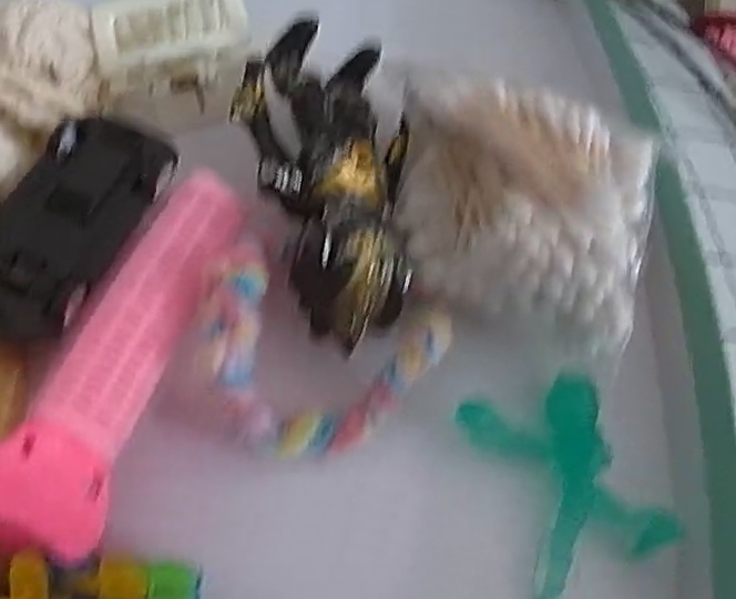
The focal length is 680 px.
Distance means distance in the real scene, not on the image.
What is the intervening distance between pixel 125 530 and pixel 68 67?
5.59 inches

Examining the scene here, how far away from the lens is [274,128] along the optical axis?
186 millimetres

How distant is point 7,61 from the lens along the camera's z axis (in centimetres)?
17.6

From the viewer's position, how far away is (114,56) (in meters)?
0.206

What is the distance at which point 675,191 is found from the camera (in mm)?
193

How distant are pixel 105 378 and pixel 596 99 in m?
0.202

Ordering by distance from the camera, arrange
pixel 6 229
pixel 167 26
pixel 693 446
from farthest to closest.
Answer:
pixel 167 26 → pixel 693 446 → pixel 6 229

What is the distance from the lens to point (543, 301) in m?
0.166

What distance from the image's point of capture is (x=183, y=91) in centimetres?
21.0

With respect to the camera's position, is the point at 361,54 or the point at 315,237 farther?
the point at 361,54

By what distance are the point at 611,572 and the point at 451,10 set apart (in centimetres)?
21.8

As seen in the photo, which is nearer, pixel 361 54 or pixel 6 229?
pixel 6 229

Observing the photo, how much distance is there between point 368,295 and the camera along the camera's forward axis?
0.532ft

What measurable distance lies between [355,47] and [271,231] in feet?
0.305

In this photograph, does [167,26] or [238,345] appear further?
[167,26]

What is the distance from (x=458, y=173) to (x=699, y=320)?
78mm

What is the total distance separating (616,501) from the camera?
0.165m

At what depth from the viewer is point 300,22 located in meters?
0.205

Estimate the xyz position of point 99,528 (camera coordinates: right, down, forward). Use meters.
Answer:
(-0.052, 0.044, 0.120)

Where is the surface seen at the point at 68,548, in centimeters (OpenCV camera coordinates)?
(-5.7, 4.7, 11.5)

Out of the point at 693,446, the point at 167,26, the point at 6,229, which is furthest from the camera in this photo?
the point at 167,26

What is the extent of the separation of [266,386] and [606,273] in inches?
3.62

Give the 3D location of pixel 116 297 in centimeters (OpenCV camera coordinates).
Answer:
(-5.7, -0.1, 14.9)
